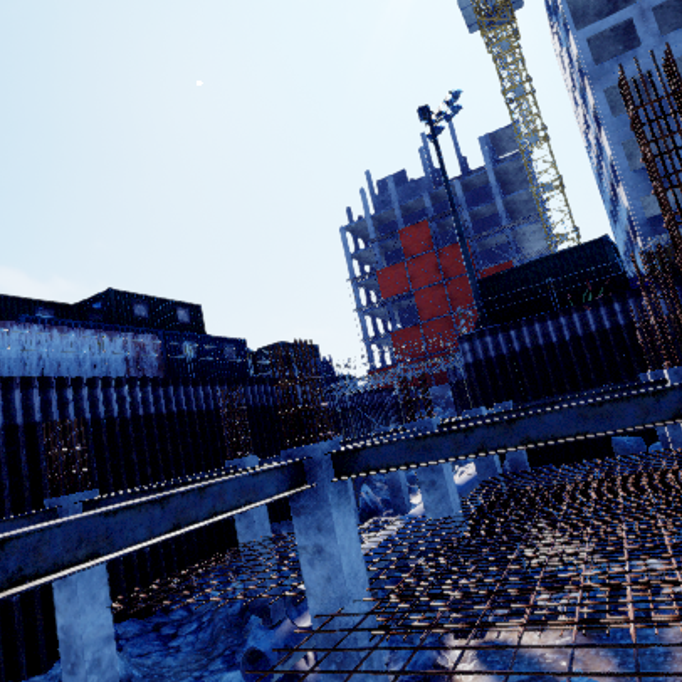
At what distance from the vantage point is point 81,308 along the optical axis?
24431 millimetres

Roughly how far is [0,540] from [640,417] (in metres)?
5.77

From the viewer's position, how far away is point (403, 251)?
65.7m

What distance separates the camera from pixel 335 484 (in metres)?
7.13

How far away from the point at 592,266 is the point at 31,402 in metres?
21.1

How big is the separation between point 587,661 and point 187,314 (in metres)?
23.3

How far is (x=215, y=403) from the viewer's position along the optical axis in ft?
67.2

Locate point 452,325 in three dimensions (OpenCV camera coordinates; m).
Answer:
(12.87, -1.90, 62.52)

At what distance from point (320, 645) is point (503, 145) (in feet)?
261

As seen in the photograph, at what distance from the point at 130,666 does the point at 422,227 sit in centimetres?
5878

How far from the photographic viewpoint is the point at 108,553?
13.9ft

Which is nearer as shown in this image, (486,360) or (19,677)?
(19,677)

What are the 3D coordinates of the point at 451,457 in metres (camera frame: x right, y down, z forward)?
(1.32, 1.40, 6.52)

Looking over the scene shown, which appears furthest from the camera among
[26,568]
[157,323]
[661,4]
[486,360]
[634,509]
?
[661,4]

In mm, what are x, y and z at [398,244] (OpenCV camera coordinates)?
(7595, -12812, 71056)

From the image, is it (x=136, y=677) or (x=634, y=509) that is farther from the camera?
(x=136, y=677)

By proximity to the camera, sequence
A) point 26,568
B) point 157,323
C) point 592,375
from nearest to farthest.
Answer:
point 26,568 → point 592,375 → point 157,323

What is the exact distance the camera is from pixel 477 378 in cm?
2345

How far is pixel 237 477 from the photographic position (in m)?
5.84

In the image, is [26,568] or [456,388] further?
[456,388]

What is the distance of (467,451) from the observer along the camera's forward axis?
643cm

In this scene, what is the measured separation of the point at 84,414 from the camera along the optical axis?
1517 centimetres

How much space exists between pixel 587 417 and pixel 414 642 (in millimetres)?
7739
